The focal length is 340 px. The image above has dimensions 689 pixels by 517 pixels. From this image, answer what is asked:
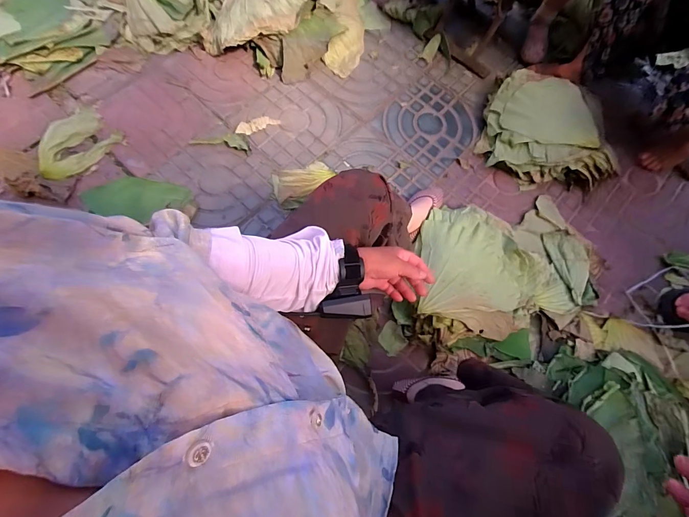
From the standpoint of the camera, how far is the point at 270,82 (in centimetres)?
108.7

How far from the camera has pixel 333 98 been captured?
1.091 m

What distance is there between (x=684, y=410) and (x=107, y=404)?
112.5 centimetres

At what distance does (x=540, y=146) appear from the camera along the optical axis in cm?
98.8

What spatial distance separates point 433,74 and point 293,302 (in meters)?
1.063

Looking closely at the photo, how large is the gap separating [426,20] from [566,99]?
57.5cm

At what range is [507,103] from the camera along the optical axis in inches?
41.25

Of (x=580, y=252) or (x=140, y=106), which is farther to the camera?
(x=140, y=106)

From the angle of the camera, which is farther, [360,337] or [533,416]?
[360,337]

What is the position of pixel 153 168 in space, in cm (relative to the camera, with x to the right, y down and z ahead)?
(-54.6, -25.8, 96.1)

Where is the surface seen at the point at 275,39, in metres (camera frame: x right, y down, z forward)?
(-0.223, -0.707, 1.082)

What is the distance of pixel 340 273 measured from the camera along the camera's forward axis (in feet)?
1.475

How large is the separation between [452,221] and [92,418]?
832 millimetres

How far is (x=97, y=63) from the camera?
108.4cm

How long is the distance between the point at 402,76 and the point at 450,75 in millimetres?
171

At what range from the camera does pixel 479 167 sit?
3.362ft

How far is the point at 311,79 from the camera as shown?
3.594 feet

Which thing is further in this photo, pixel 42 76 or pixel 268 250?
pixel 42 76

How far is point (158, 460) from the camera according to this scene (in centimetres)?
14.6

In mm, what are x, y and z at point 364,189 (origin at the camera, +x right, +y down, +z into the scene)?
(31, -105, 508)

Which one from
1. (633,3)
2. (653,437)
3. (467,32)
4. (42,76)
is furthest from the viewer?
(467,32)

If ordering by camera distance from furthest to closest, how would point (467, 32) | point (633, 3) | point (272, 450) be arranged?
point (467, 32)
point (633, 3)
point (272, 450)

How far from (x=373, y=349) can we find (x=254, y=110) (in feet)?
2.618
